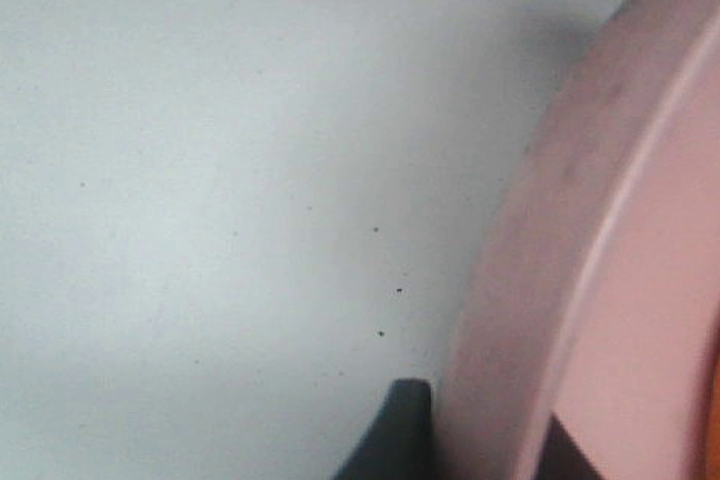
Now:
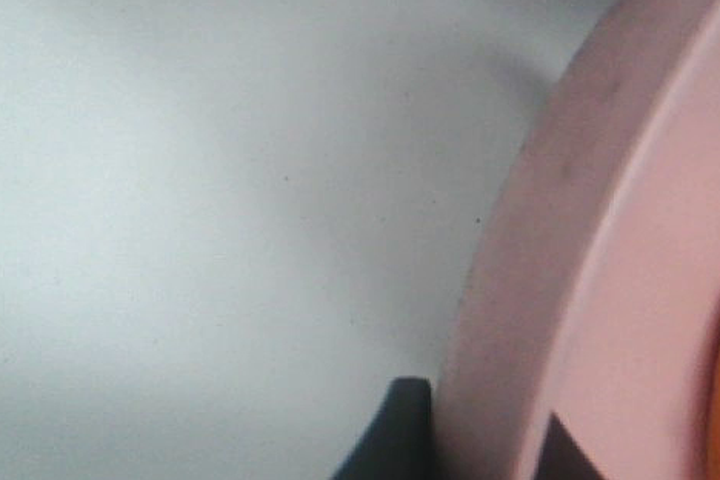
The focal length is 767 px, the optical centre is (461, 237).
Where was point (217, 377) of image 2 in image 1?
out of view
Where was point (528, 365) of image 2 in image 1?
moved
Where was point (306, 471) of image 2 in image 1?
out of view
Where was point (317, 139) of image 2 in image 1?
[101, 174]
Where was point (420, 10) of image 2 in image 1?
[250, 6]
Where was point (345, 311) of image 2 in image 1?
[159, 386]
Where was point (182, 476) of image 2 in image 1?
out of view
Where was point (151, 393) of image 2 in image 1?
out of view
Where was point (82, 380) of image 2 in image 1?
out of view
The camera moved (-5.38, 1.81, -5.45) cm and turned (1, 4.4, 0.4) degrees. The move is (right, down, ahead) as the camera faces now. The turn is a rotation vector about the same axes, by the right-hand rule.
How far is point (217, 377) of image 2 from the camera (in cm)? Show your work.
In image 1: out of view, so can't triangulate
Depth ≈ 22.0 cm
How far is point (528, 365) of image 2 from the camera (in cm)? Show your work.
In image 1: it moved, so can't triangulate
Depth ≈ 7.8 cm
